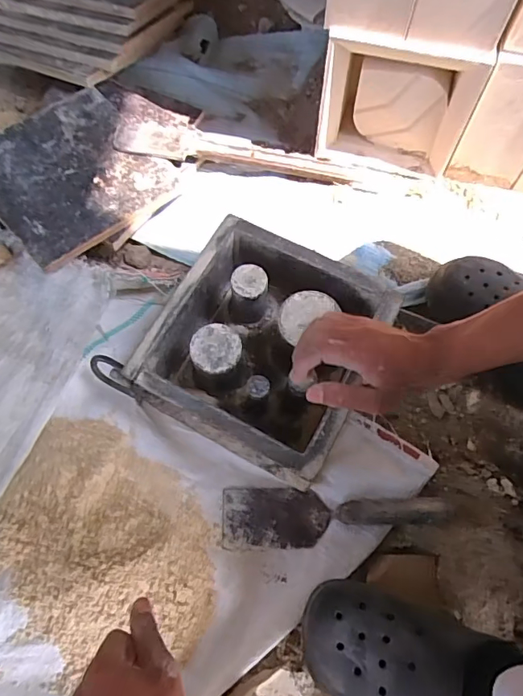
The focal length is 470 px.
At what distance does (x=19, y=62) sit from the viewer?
75.0 centimetres

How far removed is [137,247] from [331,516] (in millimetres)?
461

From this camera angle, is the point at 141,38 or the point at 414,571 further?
the point at 141,38

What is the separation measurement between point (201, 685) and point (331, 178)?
0.68 meters

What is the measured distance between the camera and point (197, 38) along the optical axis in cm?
83.0

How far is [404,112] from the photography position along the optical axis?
0.66 metres

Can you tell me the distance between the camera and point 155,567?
0.51 meters

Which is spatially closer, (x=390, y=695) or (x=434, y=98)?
(x=390, y=695)

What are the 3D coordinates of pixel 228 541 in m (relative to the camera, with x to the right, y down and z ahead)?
(-0.039, 0.230, 0.559)

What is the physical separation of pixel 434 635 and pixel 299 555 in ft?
0.56

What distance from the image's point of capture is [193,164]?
2.353 ft

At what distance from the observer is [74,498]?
0.54 metres

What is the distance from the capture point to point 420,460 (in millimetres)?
566

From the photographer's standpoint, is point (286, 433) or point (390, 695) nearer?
point (390, 695)

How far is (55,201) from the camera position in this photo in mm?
656

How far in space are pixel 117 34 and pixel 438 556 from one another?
866 millimetres

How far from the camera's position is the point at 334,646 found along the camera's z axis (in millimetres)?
444

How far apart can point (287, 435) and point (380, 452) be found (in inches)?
4.65

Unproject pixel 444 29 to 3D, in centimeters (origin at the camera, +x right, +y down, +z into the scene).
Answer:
(20.9, -36.3, 53.6)

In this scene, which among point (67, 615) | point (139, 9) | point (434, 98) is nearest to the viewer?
point (67, 615)

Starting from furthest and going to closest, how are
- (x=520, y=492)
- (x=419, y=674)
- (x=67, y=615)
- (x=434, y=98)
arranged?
(x=434, y=98) > (x=520, y=492) > (x=67, y=615) > (x=419, y=674)

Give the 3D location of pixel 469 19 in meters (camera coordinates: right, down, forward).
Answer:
(0.233, -0.368, 0.528)

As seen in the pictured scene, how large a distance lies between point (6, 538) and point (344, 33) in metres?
0.71
